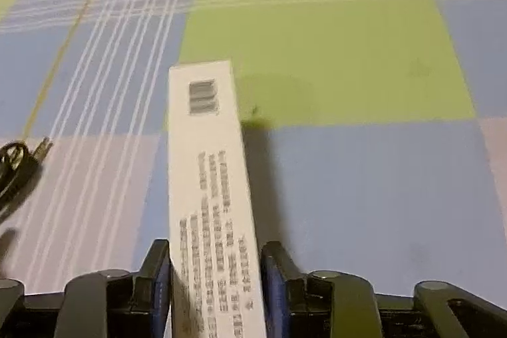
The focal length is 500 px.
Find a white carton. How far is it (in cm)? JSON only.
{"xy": [219, 311], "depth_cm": 11.6}
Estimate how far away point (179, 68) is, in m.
0.18
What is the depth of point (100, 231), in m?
0.20
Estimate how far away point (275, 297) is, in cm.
11.0
